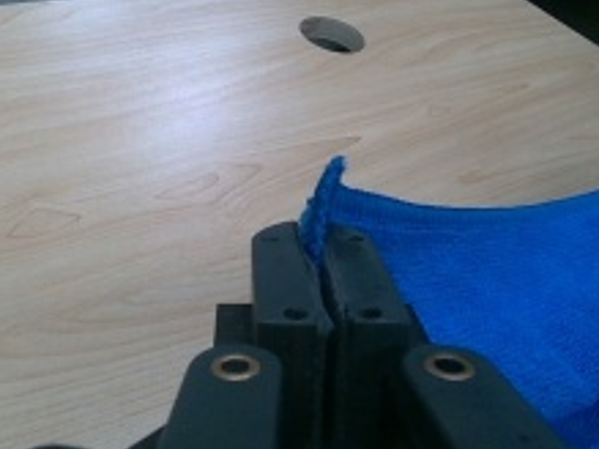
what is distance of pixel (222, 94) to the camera 35.1 centimeters
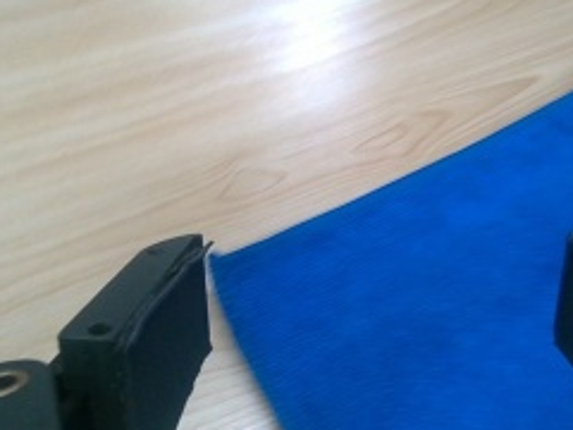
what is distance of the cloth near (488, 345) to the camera 19.4 centimeters
